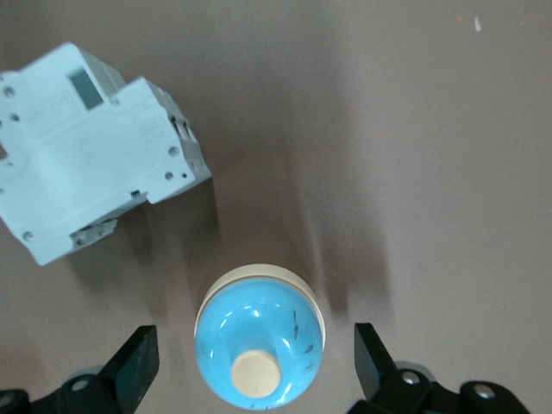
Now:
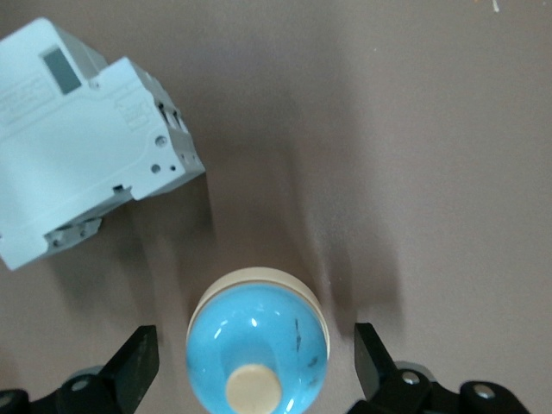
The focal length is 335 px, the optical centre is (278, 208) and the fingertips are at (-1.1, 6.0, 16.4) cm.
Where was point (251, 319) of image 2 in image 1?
[254, 310]
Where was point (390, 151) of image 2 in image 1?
[380, 157]
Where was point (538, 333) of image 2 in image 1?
[518, 324]
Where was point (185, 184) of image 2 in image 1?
[193, 187]
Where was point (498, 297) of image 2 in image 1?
[481, 292]
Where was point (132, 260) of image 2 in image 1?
[145, 257]
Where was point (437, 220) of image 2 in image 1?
[424, 221]
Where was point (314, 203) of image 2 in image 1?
[311, 205]
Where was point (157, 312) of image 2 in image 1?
[167, 305]
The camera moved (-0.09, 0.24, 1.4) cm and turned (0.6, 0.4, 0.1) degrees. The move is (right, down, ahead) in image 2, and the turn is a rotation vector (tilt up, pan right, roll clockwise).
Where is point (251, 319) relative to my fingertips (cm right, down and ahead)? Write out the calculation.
Match in image 1: (254, 310)
Lens distortion: small
Without the rotation = (254, 310) rotated by (-0.6, -0.4, -0.1) degrees = (252, 314)
Shift in y = 314 - 319 = -5 px, too small to triangulate
Depth by eye ~ 12.4 cm
Right of the camera = (x - centre x) * depth / focal length = (251 - 278) * 12.4 / 335 = -1.0 cm
Down from the camera = (y - centre y) * depth / focal length = (319 - 208) * 12.4 / 335 = 4.1 cm
Offset = (right, down, depth) - fingertips = (-1.0, 4.1, 12.4) - (-1.1, 6.0, 16.4) = (0.1, -1.9, -4.0) cm
Would closing now pinch that exact spot? no
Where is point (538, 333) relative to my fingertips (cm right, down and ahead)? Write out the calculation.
Match in image 1: (518, 324)
Lens distortion: small
Without the rotation = (518, 324) rotated by (-0.6, -0.4, -0.1) degrees = (516, 327)
Shift in x = 516 - 538 = -22 px
Pixels from centre = 516 - 278 = 238 px
Depth = (focal length * move right - pixels from centre * move ahead) / shift = (335 * (-0.09) - 238 * 1.4) / (-22) = (-30.15 - 333.2) / (-22) = -363.35 / (-22) = 16.5 cm
Right of the camera ~ 13.0 cm
Down from the camera ~ 6.2 cm
Offset = (right, down, depth) - fingertips = (13.0, 6.2, 16.5) - (-1.1, 6.0, 16.4) = (14.1, 0.2, 0.1) cm
Would closing now pinch that exact spot? no
